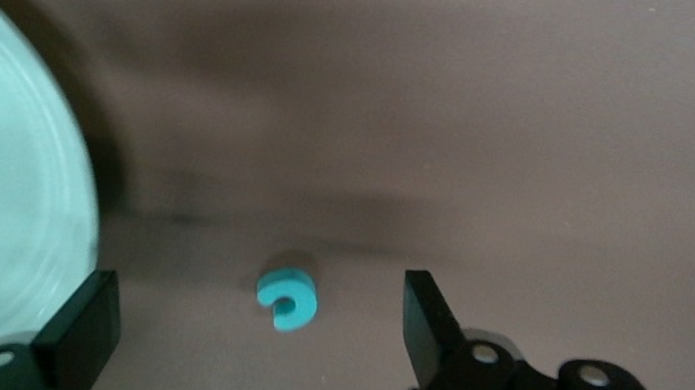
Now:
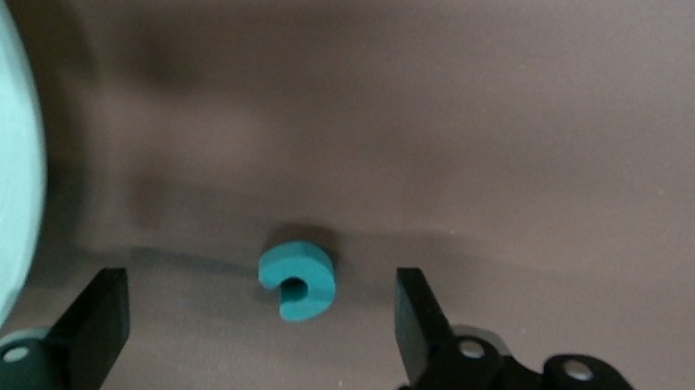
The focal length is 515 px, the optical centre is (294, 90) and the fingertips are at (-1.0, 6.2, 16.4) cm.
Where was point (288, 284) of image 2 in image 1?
[280, 301]
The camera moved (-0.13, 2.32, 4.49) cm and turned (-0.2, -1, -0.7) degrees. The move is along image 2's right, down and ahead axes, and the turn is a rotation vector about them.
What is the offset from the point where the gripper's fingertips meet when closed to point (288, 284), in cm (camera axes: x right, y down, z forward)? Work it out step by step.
In image 1: (280, 301)
Lens distortion: small
With the camera's turn undone = (280, 301) rotated by (0.2, 1, 0.7) degrees = (286, 299)
Shift in y = 299 - 284 = 15 px
Pixels from centre = 299 - 90 = 209 px
Depth = (focal length * move down - pixels from centre * move ahead) / shift = (515 * 2.32 - 209 * 4.49) / 15 = (1194.8 - 938.41) / 15 = 256.39 / 15 = 17.1 cm
Right of the camera = (x - centre x) * depth / focal length = (288 - 294) * 17.1 / 515 = -0.2 cm
Down from the camera = (y - centre y) * depth / focal length = (284 - 90) * 17.1 / 515 = 6.4 cm
Offset = (right, down, depth) - fingertips = (-0.2, 6.4, 17.1) - (-1.0, 6.2, 16.4) = (0.8, 0.2, 0.7) cm
If I closed now, would that point be between the fingertips? yes
